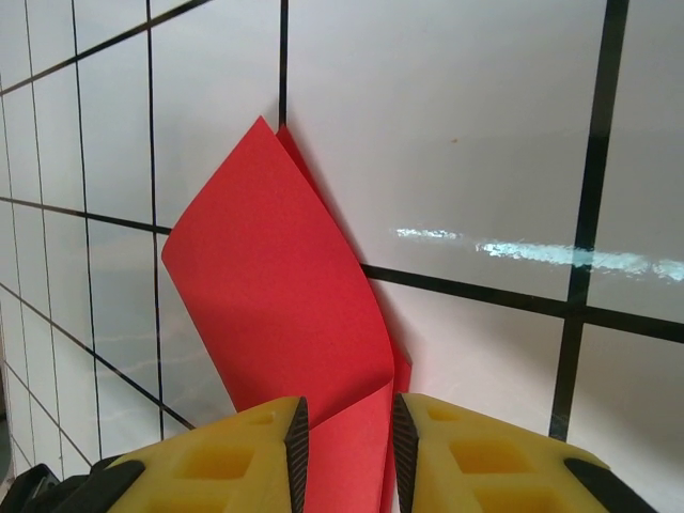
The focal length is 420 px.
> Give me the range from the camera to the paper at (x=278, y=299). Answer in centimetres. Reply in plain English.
The paper at (x=278, y=299) has a depth from the camera of 15.7 cm.
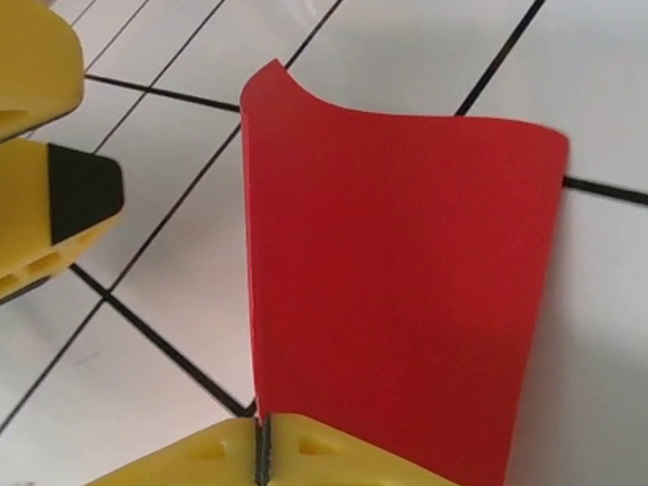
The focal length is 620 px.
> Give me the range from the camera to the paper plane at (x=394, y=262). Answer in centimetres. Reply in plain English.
The paper plane at (x=394, y=262) has a depth from the camera of 17.9 cm.
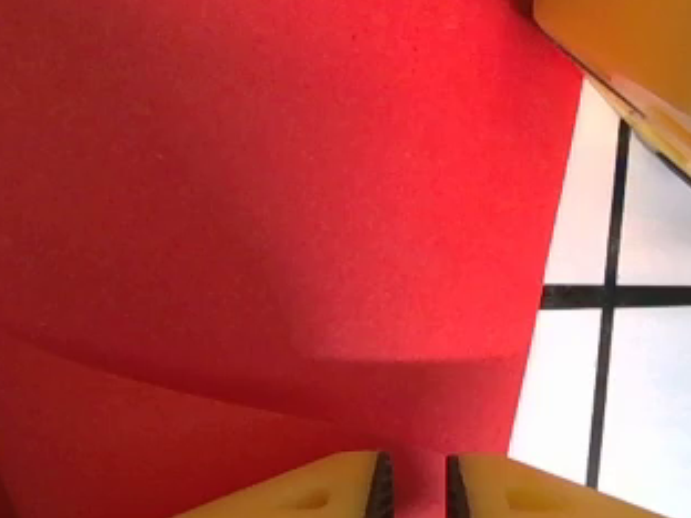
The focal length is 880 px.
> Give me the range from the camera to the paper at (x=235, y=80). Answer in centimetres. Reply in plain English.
The paper at (x=235, y=80) has a depth from the camera of 9.5 cm.
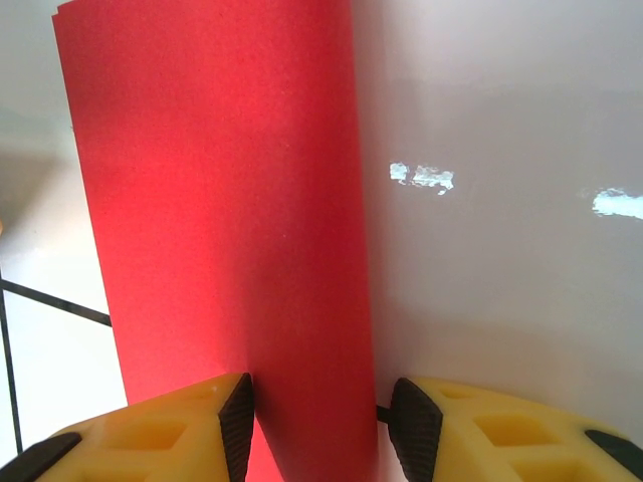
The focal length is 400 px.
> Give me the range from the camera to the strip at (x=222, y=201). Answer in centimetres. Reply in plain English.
The strip at (x=222, y=201) has a depth from the camera of 8.4 cm.
